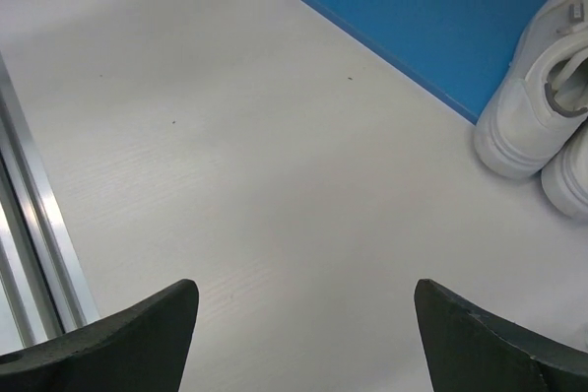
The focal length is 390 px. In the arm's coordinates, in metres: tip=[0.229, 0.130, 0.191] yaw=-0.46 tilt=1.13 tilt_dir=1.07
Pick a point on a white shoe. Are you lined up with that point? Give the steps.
White shoe: pixel (572, 53)
Going straight down, the gripper lands at: (288, 318)
Gap right in the picture ≈ 0.221 m
Gap up in the picture ≈ 0.205 m
Picture right, in the arm's axes = (cos(yaw), sin(yaw)) = (cos(-0.46), sin(-0.46)) = (0.896, -0.444)
Picture up, in the arm's axes = (-sin(yaw), cos(yaw)) = (0.444, 0.896)
Move = gap right × picture right + gap up × picture up = 0.221 × (0.896, -0.444) + 0.205 × (0.444, 0.896) = (0.289, 0.086) m
Target = tip + move = (0.229, 0.130) + (0.289, 0.086) = (0.518, 0.216) m
Length of the move = √(0.289² + 0.086²) = 0.302 m
Lined up (within 0.02 m)? 0.302 ≥ 0.02, so no
